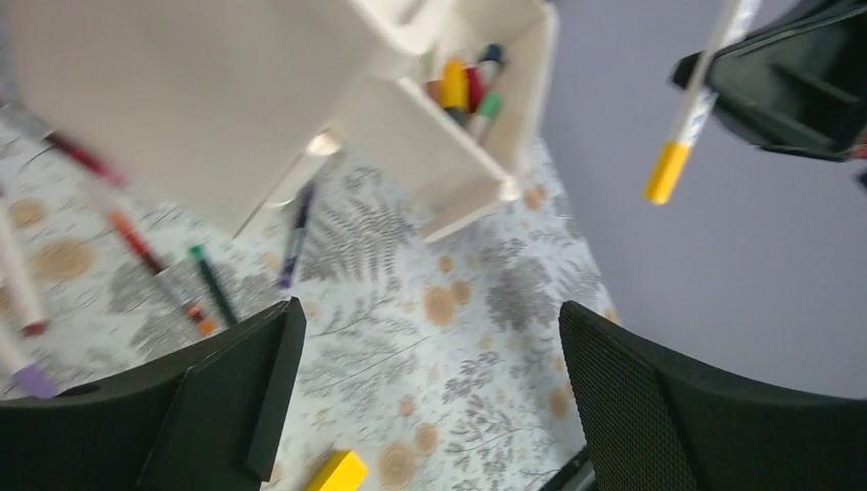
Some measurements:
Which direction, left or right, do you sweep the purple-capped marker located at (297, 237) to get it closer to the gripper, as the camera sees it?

right

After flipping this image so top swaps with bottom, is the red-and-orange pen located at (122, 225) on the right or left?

left

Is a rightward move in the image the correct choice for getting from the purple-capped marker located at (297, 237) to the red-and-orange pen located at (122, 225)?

no

